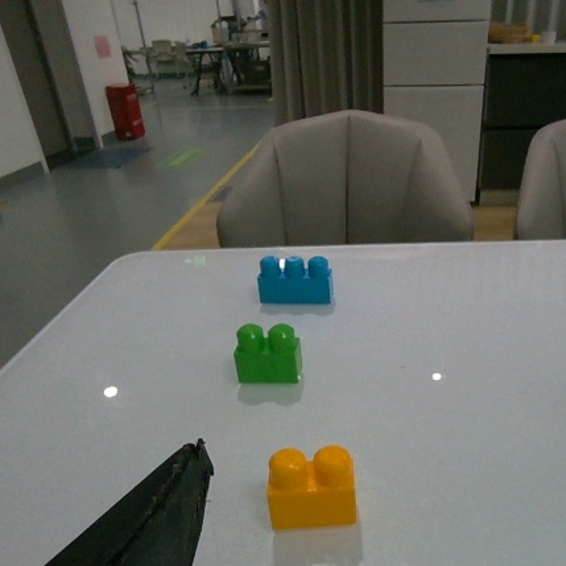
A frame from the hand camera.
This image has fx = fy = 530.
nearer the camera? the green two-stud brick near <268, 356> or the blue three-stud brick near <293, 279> Of the green two-stud brick near <268, 356> and the blue three-stud brick near <293, 279>, the shallower in depth is the green two-stud brick.
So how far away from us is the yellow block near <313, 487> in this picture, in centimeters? The yellow block near <313, 487> has a depth from the camera of 37.4 centimeters.
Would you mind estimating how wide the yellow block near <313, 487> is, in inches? The yellow block near <313, 487> has a width of 2.4 inches.
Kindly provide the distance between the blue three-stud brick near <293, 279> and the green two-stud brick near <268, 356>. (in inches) A string stretched from the blue three-stud brick near <293, 279> to the green two-stud brick near <268, 356> would measure 7.3 inches.
